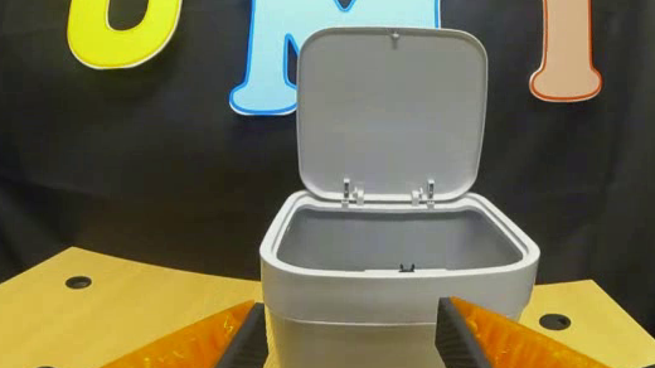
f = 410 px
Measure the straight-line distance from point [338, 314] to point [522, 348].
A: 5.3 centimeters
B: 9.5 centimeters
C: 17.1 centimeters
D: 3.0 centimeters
C: 17.1 centimeters
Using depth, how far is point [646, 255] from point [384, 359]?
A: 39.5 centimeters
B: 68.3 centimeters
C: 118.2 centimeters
B: 68.3 centimeters
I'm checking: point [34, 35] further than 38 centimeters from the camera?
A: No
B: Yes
B: Yes
